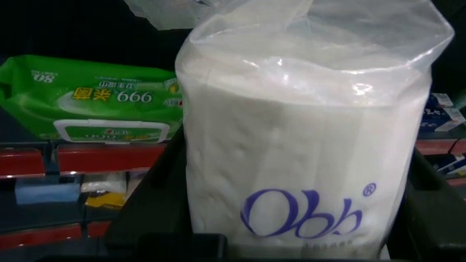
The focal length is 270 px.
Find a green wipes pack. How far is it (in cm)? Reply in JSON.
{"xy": [83, 101], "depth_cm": 27.9}
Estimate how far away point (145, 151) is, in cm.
37.7
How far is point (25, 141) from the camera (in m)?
0.336
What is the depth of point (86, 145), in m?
0.345
